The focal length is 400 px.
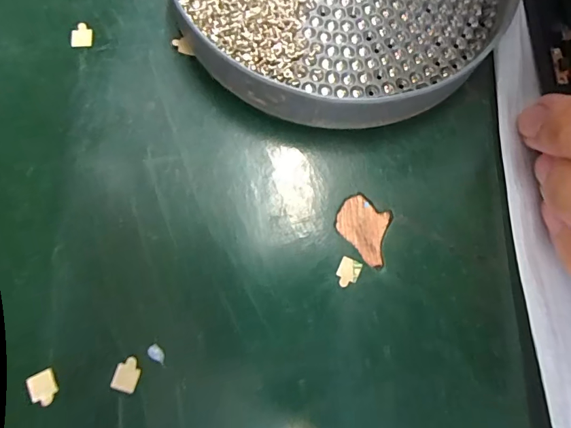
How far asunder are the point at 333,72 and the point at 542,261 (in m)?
0.085

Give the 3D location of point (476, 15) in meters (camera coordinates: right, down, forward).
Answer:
(0.064, -0.067, 0.136)

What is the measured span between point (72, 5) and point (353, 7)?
0.095 metres

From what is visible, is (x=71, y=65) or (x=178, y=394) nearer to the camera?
(x=178, y=394)

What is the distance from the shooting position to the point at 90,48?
0.441 feet

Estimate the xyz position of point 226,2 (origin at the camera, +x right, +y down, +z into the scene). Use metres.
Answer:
(-0.019, -0.067, 0.128)

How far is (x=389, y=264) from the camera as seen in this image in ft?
0.399

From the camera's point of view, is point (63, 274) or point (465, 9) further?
point (465, 9)

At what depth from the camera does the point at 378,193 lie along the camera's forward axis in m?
0.127

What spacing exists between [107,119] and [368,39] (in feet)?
0.289

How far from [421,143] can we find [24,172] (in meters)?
0.122

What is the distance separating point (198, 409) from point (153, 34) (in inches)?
4.70

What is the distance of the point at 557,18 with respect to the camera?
0.144 meters

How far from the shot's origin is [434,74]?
0.130 meters

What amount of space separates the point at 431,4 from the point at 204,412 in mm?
147

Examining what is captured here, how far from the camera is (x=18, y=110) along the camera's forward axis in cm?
12.4

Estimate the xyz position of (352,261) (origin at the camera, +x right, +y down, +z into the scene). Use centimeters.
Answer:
(2.0, 1.4, 12.1)

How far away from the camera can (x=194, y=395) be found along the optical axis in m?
0.111

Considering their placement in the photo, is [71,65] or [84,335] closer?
[84,335]

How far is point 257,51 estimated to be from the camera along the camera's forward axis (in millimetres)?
126

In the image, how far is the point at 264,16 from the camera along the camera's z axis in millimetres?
129
